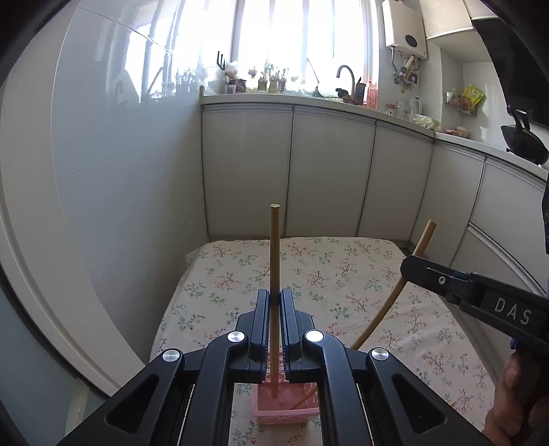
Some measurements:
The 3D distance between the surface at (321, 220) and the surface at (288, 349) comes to 1.032 metres.
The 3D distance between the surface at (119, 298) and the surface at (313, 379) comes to 0.437 metres.
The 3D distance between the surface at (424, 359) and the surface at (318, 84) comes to 1.447 metres.
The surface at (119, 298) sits 0.338 metres from the camera.
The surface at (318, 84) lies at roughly 1.053 metres from the camera.
